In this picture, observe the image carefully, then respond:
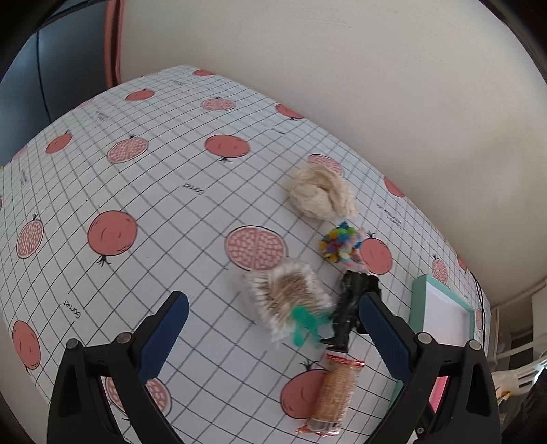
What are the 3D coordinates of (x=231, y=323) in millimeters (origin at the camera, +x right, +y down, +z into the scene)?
(-39, 88, 193)

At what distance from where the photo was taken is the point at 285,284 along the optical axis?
19.7 cm

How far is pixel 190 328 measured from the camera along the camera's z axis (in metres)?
0.178

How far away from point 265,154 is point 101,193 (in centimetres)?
25.7

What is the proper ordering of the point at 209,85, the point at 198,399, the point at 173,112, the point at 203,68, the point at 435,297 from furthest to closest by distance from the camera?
the point at 203,68
the point at 209,85
the point at 173,112
the point at 435,297
the point at 198,399

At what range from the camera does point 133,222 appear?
0.209m

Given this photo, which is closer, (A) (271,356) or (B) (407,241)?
(A) (271,356)

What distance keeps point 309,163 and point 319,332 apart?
26.8 centimetres

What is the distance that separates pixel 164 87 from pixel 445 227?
808mm

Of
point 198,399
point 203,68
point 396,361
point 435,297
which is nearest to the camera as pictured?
point 396,361

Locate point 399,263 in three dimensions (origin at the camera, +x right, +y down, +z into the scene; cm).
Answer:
(21.1, 4.6, 29.9)

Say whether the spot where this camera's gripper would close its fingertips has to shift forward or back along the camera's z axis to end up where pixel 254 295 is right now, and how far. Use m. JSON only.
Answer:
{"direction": "forward", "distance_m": 0.062}

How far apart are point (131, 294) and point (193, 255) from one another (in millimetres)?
82

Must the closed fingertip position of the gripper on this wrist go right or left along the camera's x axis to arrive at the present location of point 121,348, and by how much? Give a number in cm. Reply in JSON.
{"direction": "left", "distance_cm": 5.5}

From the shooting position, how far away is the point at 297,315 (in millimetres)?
191

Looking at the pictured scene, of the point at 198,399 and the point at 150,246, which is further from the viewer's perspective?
the point at 150,246

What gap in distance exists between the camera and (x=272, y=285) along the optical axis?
19.5cm

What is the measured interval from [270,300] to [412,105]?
469 millimetres

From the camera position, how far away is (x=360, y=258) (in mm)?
268

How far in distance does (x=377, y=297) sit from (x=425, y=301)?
0.765ft

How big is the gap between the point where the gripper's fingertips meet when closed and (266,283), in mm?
66

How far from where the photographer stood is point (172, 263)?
20.3cm

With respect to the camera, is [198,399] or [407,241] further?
[407,241]

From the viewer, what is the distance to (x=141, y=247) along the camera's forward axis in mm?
199

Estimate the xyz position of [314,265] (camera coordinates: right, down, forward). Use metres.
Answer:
(0.052, 0.037, 0.252)

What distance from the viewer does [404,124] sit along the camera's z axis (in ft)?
1.144

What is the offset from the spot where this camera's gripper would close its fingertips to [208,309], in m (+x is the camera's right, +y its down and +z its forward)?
(-0.062, 0.039, 0.062)
